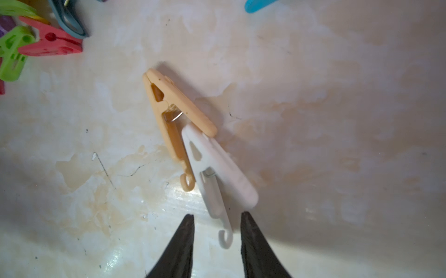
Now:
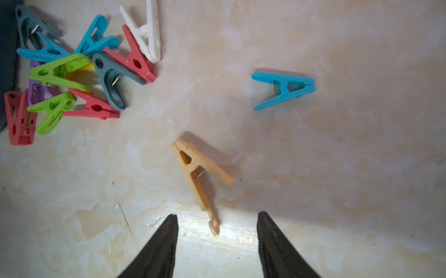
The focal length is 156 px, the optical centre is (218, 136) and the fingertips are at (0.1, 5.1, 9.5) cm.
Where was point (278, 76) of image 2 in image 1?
out of view
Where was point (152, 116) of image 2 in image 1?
[118, 43]
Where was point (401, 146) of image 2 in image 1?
out of view
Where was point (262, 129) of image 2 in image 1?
[259, 40]
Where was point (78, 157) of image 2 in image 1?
[48, 105]
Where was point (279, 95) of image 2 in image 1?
out of view
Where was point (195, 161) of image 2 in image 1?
[168, 98]
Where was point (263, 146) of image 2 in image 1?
[260, 65]
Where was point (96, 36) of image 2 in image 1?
out of view
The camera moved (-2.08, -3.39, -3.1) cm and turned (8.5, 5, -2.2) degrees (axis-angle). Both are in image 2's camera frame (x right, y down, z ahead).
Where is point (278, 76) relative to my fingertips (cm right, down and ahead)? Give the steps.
In image 1: out of view, so can't triangulate
Depth by eye ≈ 12.9 cm
Right of the camera ≈ 4.9 cm
Down from the camera ≈ -4.6 cm
Offset = (right, down, depth) - fingertips = (4.9, -4.6, 12.9) - (0.1, 5.1, 9.5) = (4.8, -9.7, 3.4) cm
Would closing now pinch that exact spot? no
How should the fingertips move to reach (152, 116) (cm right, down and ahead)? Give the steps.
In image 1: (118, 43)
Lens distortion: small
With the camera's turn undone = (118, 43) rotated by (-8.5, -5, 2.2) degrees = (110, 64)
Disparity in y = 64 - 116 = -52 px
Pixels from centre = 64 - 136 = -72 px
Depth = (focal length · move down - pixels from centre · move ahead) / disparity = (156 · (-3.39) - (-72) · (-3.1)) / (-52) = (-528.84 - 223.2) / (-52) = -752.04 / (-52) = 14.5 cm
Right of the camera ≈ -6.1 cm
Down from the camera ≈ -1.7 cm
Offset = (right, down, depth) - fingertips = (-6.1, -1.7, 14.5) - (0.1, 5.1, 9.5) = (-6.2, -6.8, 5.0) cm
Would closing now pinch that exact spot? no
